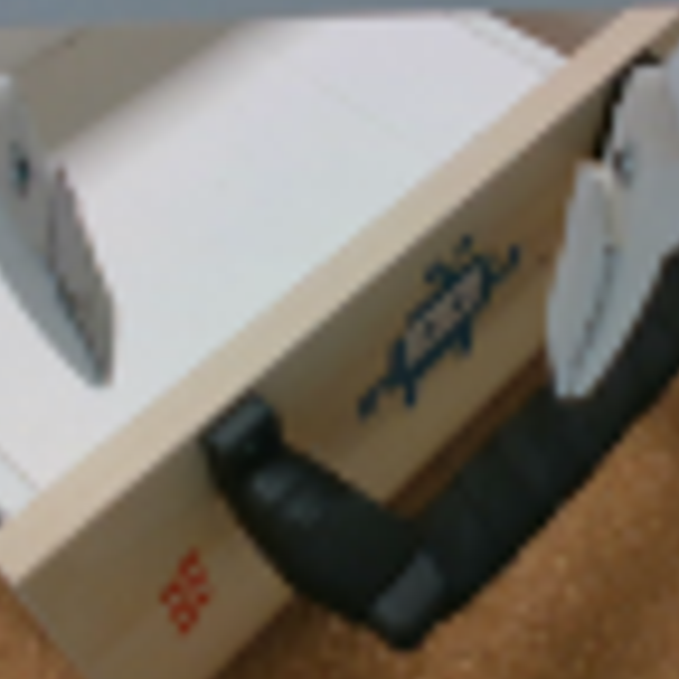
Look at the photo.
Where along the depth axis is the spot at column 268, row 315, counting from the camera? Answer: 28.5 cm
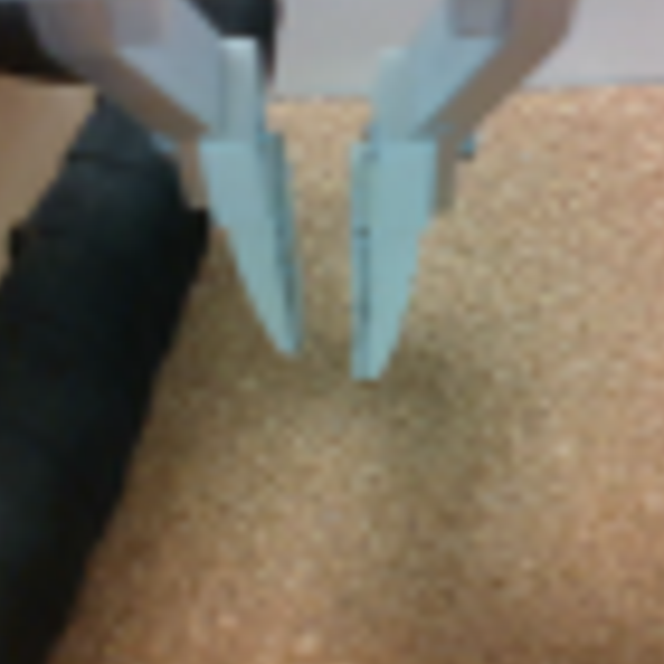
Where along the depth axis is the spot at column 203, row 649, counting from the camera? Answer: 29.3 cm
